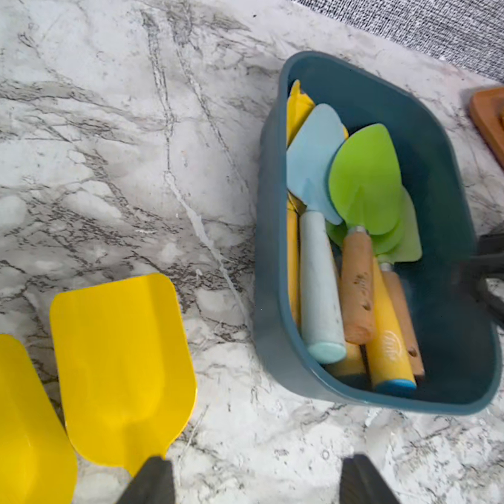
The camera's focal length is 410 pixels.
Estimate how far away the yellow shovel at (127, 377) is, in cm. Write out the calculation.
Real size ≈ 6.5 cm
Edges: (60, 391), (192, 364)
Size in pixels = √((192 − 60)² + (391 − 364)²) = 135 px
Depth = focal length × real size / size in pixels = 410 × 6.5 / 135 = 19.7 cm
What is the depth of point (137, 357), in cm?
21.6
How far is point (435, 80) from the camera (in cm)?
49.8
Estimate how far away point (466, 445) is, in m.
0.299
